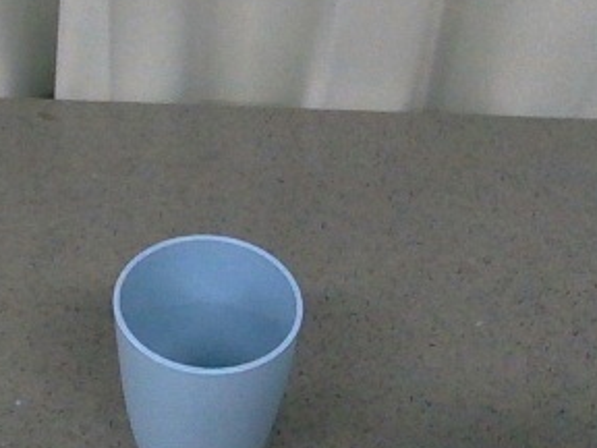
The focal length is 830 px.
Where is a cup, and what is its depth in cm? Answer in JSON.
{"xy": [210, 308], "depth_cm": 38.9}
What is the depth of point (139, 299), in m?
0.364
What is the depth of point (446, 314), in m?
0.476
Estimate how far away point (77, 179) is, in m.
0.582
